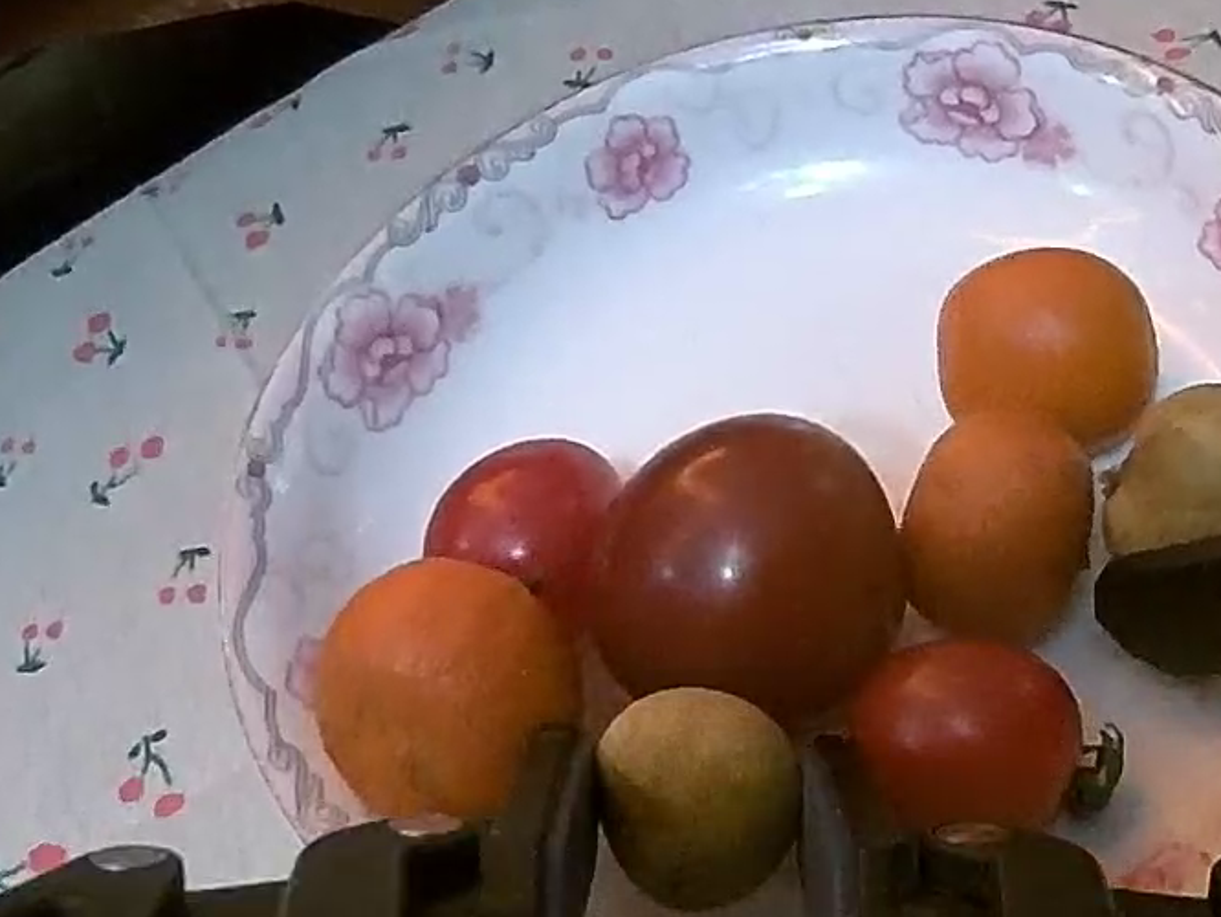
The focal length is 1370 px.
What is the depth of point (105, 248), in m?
0.302
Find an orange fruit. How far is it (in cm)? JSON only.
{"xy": [440, 705], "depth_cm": 15.7}
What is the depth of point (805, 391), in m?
0.225
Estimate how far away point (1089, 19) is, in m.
0.283
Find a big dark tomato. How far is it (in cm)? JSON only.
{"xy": [748, 585], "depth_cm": 16.2}
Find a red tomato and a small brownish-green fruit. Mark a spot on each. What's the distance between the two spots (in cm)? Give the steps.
Red tomato: at (967, 734), depth ≈ 15.2 cm
Small brownish-green fruit: at (693, 795), depth ≈ 14.1 cm
Gap across the image ≈ 3.2 cm
Depth gap = 15.2 - 14.1 = 1.1 cm
Straight-line distance = sqrt(gap across the image^2 + depth gap^2) = sqrt(3.2^2 + 1.1^2) = 3.4 cm
